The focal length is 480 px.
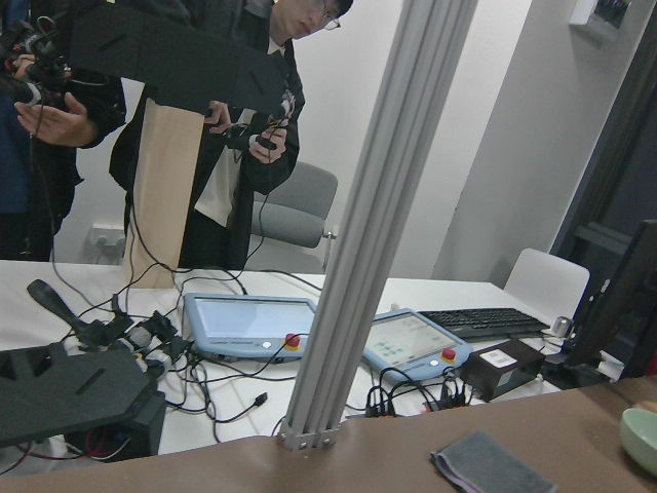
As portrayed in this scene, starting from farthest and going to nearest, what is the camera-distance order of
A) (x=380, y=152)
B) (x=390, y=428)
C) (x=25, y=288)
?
(x=25, y=288)
(x=390, y=428)
(x=380, y=152)

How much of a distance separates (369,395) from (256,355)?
23.1 centimetres

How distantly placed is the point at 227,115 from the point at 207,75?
12.1 cm

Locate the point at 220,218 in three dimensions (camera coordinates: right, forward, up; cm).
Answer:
(-28.9, 126.8, 8.3)

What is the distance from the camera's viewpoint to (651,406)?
101.5 cm

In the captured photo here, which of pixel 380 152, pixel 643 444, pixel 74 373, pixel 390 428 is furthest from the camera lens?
pixel 643 444

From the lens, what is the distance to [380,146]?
471 mm

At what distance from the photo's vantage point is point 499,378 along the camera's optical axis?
3.319 feet

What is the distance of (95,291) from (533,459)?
0.884m

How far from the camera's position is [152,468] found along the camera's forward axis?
500 millimetres

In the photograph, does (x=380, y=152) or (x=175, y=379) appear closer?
(x=380, y=152)

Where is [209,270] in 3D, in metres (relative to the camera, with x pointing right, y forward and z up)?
(-0.316, 1.267, -0.057)

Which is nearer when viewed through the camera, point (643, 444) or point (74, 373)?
point (74, 373)

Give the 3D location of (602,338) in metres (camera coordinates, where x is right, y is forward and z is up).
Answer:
(0.586, 1.022, -0.191)

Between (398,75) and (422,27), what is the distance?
4.7cm

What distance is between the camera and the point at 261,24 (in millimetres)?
1176

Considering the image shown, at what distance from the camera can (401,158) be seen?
1.575 ft

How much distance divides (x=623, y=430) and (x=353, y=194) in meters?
0.683

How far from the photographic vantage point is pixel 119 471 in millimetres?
485

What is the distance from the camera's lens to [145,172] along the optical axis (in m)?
0.977

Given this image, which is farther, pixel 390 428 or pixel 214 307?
pixel 214 307

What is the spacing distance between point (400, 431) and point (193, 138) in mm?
700

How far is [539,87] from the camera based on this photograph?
237.4 centimetres
